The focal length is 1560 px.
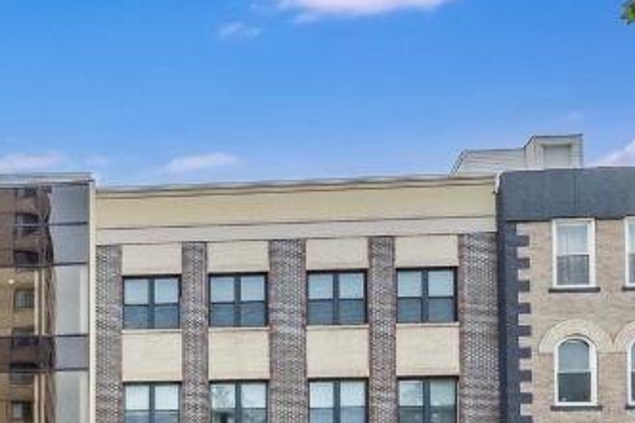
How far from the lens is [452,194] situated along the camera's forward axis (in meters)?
40.2

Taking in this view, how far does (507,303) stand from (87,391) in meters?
10.7

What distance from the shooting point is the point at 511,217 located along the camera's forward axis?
3973cm

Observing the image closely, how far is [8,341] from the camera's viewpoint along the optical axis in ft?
128

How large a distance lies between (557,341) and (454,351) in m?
2.51

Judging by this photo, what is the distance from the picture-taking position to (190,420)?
3900cm

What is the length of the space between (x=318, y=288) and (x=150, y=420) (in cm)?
543

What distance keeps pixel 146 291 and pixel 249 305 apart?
8.73ft

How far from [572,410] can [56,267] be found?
43.9 ft

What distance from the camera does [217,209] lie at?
39943 millimetres

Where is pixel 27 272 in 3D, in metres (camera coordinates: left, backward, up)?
(7.40, -39.47, -1.54)

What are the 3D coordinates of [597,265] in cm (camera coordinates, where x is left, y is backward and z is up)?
(-690, -3969, -135)

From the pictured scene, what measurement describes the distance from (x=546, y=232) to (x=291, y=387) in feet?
24.2

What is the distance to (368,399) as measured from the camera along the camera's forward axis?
39228 millimetres

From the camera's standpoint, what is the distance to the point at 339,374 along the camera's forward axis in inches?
1547

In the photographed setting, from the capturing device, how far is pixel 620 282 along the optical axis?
39569 millimetres

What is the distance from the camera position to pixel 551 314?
3942 centimetres

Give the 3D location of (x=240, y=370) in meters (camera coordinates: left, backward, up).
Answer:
(1.94, -39.29, -4.00)
